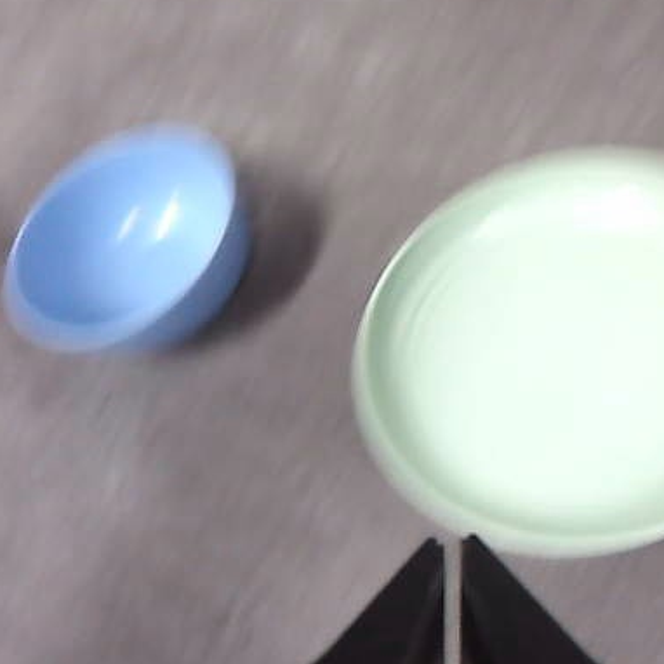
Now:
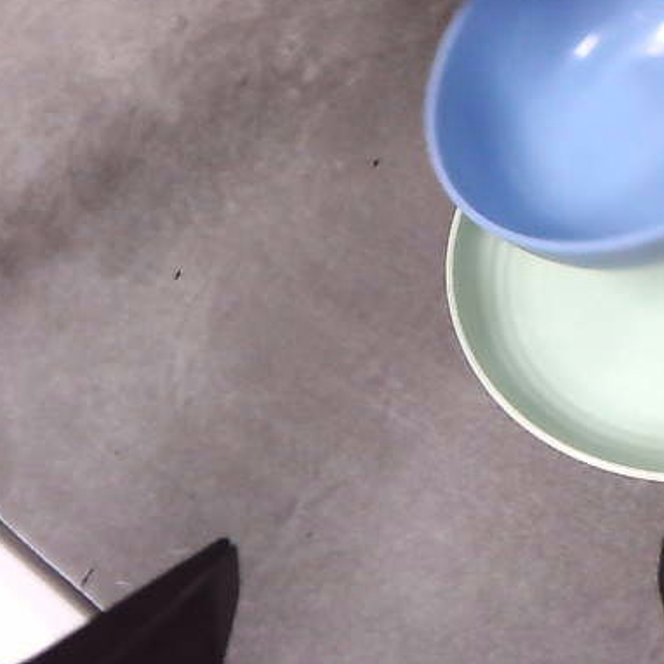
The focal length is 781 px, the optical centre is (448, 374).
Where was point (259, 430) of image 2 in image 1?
[192, 539]
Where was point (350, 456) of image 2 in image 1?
[280, 556]
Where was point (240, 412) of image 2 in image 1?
[173, 524]
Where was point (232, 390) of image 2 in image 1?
[163, 503]
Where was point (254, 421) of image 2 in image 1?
[186, 531]
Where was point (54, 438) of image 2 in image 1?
out of view
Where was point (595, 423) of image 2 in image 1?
[503, 503]
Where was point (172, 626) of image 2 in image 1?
on the gripper
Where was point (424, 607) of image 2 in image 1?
out of view
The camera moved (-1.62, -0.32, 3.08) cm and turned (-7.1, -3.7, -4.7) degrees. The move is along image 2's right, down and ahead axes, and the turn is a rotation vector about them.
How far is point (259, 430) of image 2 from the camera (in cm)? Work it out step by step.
In image 1: (192, 539)
Lens distortion: small
With the camera's turn undone = (192, 539) rotated by (7.1, 3.7, 4.7) degrees = (242, 419)
Shift in x = 242 - 259 = -17 px
Pixels from centre = 242 - 448 = -206 px
Depth = (focal length × move right - pixels from centre × move ahead) / shift = (781 × (-1.62) - (-206) × 3.08) / (-17) = (-1265.22 - (-634.48)) / (-17) = -630.74 / (-17) = 37.1 cm
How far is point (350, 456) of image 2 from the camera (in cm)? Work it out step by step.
In image 1: (280, 556)
Lens distortion: small
With the camera's turn undone = (280, 556) rotated by (7.1, 3.7, 4.7) degrees = (325, 443)
Shift in x = 325 - 350 = -25 px
Pixels from centre = 325 - 448 = -123 px
Depth = (focal length × move right - pixels from centre × move ahead) / shift = (781 × (-1.62) - (-123) × 3.08) / (-25) = (-1265.22 - (-378.84)) / (-25) = -886.38 / (-25) = 35.5 cm
